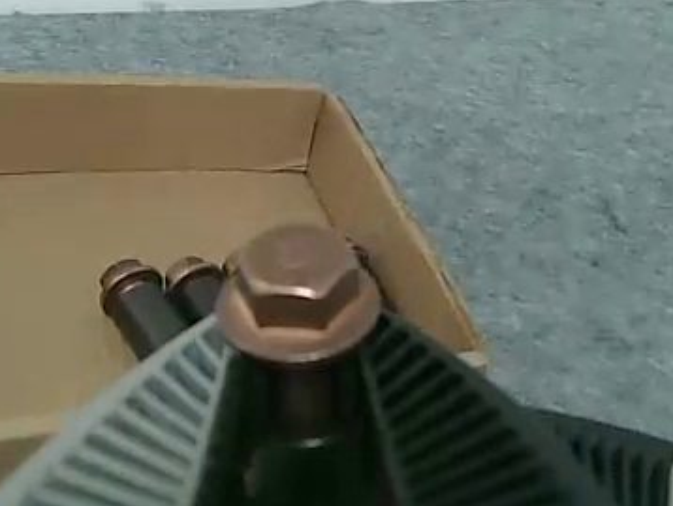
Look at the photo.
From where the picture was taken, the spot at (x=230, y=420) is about 0.104 metres away.
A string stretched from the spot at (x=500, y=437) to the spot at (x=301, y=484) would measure 0.042 metres.
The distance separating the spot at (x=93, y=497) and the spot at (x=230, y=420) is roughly 0.020 metres.
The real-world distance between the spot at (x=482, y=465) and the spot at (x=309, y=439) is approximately 0.038 metres.
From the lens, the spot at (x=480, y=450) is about 0.093 metres away.
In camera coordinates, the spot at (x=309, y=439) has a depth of 0.123 metres.
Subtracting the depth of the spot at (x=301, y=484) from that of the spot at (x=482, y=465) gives -0.037 metres.
